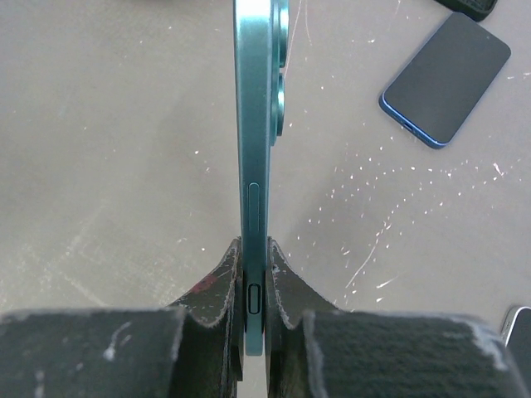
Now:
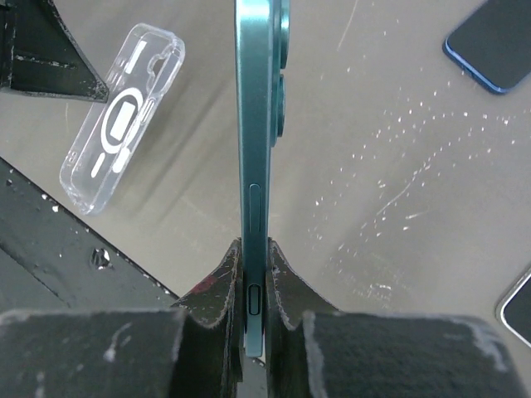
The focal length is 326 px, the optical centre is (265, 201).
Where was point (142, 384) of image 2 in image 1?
on the gripper
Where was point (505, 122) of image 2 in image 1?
[449, 174]
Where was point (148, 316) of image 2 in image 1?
on the gripper
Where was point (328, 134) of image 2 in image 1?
[279, 198]
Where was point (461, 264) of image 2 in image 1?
hidden
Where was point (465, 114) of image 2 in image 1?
[413, 168]
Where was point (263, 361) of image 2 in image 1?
on the gripper
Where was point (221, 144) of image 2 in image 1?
[146, 219]
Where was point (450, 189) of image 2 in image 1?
[414, 248]
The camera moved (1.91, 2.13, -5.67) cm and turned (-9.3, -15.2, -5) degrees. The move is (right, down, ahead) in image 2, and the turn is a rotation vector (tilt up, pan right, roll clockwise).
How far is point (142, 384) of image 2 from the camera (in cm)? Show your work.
In image 1: it moves with the camera, so can't triangulate
Estimated depth ≈ 3.0 cm
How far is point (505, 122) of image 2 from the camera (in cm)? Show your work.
In image 1: (449, 174)
Lens distortion: small
With the camera's turn undone = (449, 174) rotated by (9.3, 15.2, 5) degrees = (600, 132)
Parallax in x = 600 - 505 = 95 px
Pixels from centre = 600 - 265 = 335 px
Depth = (focal length * move right - pixels from centre * move ahead) / parallax = (326 * 1.91 - 335 * (-5.67)) / 95 = (622.66 - (-1899.45)) / 95 = 2522.11 / 95 = 26.5 cm
